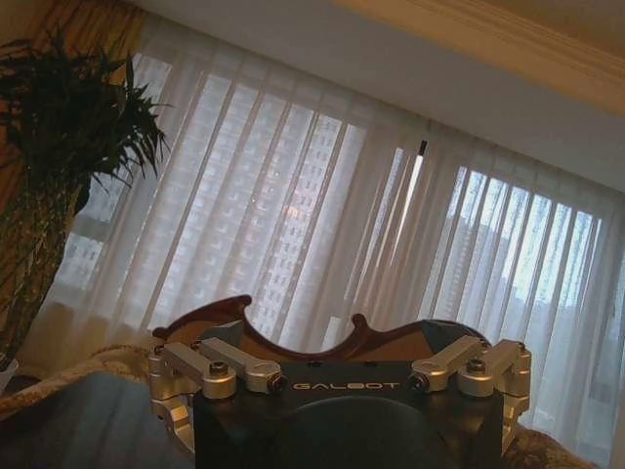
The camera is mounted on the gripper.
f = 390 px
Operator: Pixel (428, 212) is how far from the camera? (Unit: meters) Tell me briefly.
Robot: 2.61 m from the camera.
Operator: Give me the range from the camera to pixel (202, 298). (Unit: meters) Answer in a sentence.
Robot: I'd estimate 2.31 m.
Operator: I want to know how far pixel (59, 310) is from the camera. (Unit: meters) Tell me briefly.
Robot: Looks like 2.25 m.
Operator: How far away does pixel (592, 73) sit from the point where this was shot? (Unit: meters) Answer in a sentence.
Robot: The camera is 1.77 m from pixel (592, 73).
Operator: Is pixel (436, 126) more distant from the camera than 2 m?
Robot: yes
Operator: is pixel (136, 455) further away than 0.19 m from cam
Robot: yes
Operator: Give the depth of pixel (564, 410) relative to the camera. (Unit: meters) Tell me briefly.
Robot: 2.59 m from the camera.
